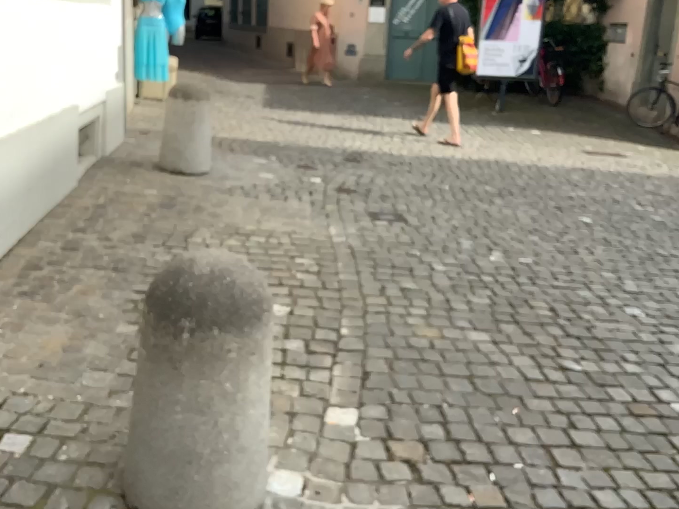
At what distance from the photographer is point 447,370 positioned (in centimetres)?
303

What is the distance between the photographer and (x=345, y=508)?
2140 millimetres

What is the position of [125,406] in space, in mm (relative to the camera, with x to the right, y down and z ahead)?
(-705, 498, 2499)

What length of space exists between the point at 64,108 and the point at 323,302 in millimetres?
2169

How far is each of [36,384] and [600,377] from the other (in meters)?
2.17

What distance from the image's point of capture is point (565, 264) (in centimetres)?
461

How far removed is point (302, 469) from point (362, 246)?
2289 mm

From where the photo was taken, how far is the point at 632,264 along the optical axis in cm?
482

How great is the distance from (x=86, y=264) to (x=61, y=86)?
4.39ft

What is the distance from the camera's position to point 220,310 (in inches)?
73.0

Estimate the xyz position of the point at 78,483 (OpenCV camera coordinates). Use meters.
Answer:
(-0.71, 0.63, 2.08)

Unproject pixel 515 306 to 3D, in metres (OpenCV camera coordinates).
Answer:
(0.87, 0.26, 3.80)

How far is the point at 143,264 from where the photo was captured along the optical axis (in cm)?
378

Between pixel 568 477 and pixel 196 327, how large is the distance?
4.34ft

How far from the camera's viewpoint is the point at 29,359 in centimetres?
270

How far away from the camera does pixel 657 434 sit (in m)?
2.76

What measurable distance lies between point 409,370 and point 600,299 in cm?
156

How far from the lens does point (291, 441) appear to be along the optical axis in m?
2.44
